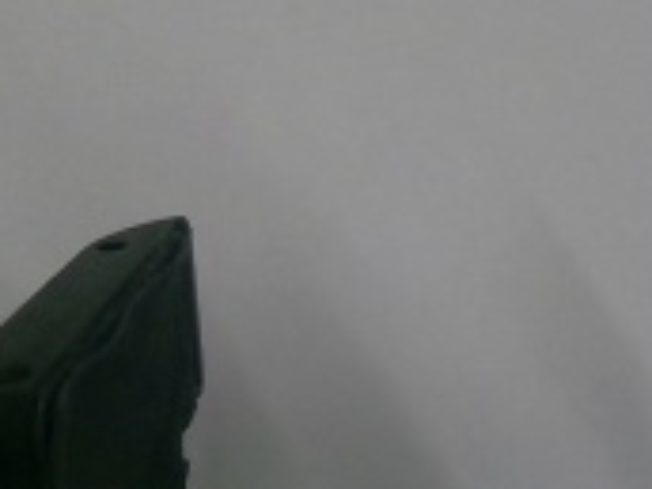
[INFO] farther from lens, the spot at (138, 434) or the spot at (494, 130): the spot at (494, 130)
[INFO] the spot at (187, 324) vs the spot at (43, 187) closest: the spot at (187, 324)
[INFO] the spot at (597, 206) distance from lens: 6.6 in
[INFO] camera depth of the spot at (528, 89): 7.0 in
